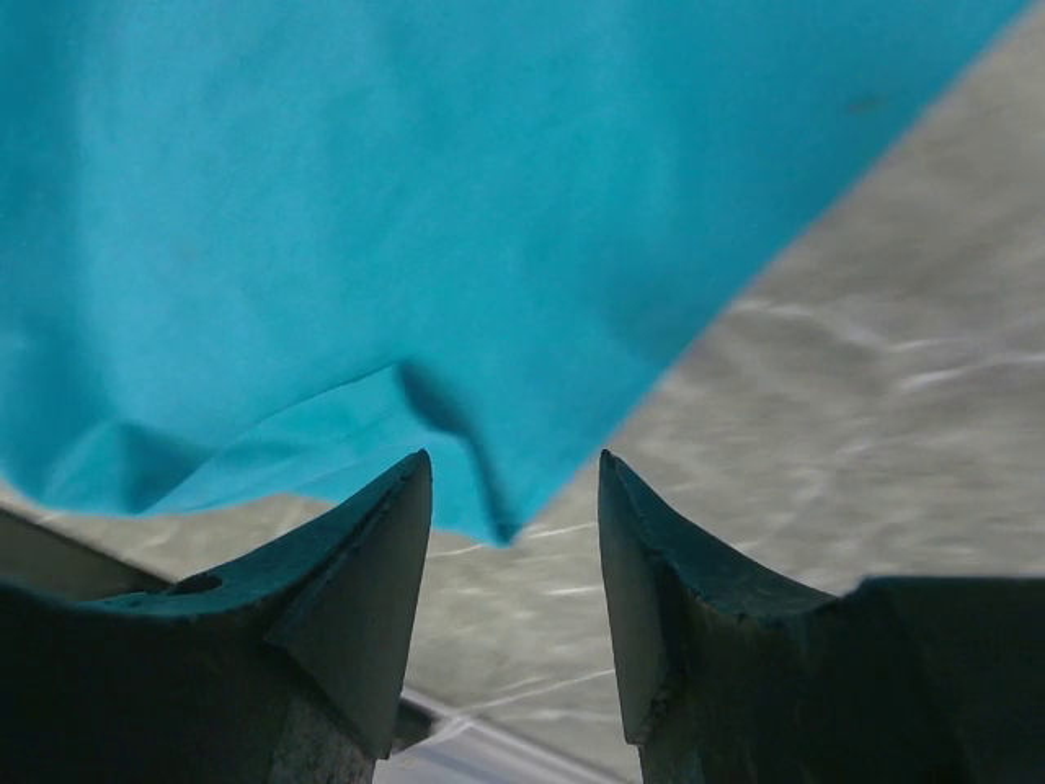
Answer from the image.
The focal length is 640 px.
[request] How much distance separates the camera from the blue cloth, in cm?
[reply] 20.4 cm
